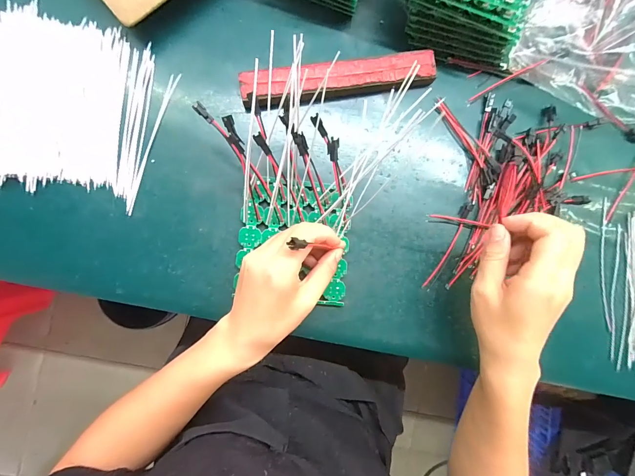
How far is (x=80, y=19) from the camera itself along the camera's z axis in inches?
11.74

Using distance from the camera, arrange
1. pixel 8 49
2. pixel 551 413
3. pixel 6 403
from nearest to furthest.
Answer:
1. pixel 8 49
2. pixel 551 413
3. pixel 6 403

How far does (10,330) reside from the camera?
87.0 cm

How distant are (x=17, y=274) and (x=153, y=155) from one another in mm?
172

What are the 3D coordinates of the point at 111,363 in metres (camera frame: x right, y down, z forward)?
(-0.716, 0.438, 1.085)

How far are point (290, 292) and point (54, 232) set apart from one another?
0.798ft

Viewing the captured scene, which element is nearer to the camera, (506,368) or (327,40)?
(506,368)

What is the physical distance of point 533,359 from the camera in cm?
25.4

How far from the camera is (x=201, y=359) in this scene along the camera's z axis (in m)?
0.279

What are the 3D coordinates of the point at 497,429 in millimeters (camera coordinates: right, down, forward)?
(160, 170, 277)

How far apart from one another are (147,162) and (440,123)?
0.303 meters

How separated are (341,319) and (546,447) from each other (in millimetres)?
699

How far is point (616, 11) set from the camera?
27.6 cm

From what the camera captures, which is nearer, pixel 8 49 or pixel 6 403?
pixel 8 49

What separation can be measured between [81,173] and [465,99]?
39.5 centimetres

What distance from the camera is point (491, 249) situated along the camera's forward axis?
0.846ft

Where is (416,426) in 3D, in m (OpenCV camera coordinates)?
(0.322, 0.614, 1.014)

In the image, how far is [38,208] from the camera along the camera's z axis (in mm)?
297

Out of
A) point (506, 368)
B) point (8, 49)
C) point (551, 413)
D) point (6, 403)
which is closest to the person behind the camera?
point (506, 368)

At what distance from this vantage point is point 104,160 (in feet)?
0.988

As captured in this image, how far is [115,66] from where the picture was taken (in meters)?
0.305

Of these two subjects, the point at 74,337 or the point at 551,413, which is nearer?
the point at 551,413

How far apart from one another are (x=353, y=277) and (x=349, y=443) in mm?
152
